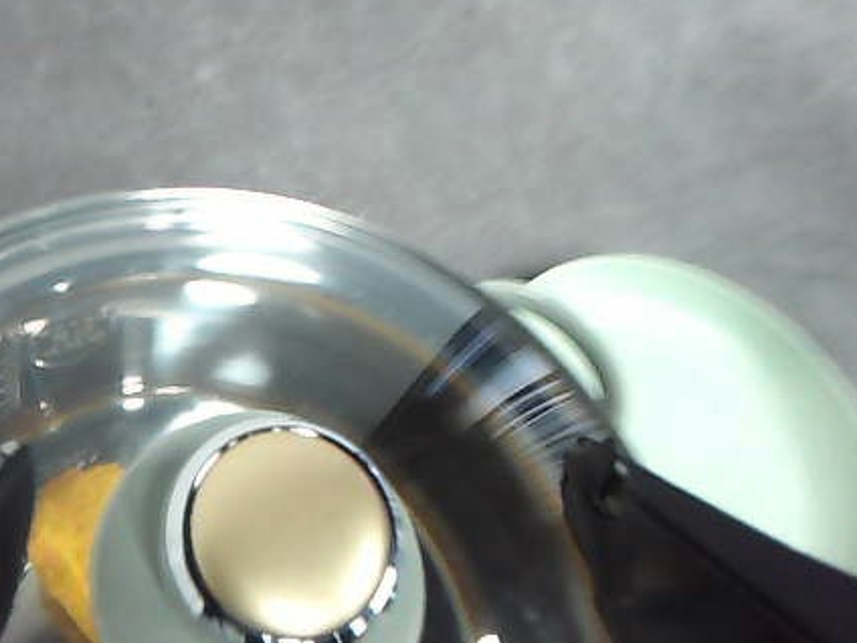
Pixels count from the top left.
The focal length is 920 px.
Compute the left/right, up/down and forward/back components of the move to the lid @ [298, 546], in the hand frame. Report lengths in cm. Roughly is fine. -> 0 left, 4 down, 3 forward
